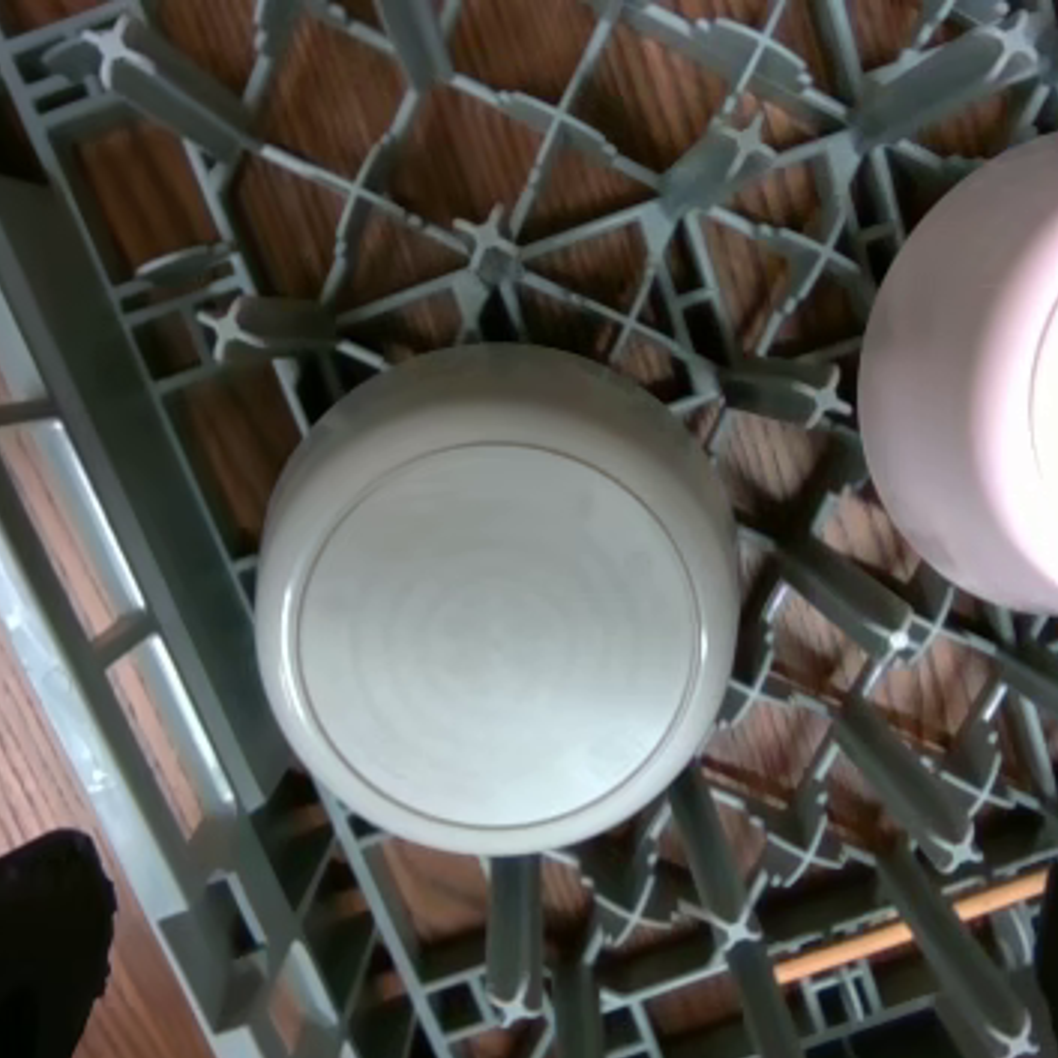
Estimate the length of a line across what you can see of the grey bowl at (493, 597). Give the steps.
Actual span ≈ 9.6 cm
Edge pixels: (265, 558), (737, 643)
Apparent span = √((737 - 265)² + (643 - 558)²) = 480 px
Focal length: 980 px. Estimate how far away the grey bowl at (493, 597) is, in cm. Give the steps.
Distance = focal length · actual span / apparent span = 980 · 9.6 / 480 = 19.6 cm
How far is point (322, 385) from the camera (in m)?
0.269
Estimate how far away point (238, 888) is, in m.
0.223
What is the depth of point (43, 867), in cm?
8.4
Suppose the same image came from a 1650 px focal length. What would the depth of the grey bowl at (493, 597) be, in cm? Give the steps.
Distance = focal length · actual span / apparent span = 1650 · 9.6 / 480 = 33.0 cm
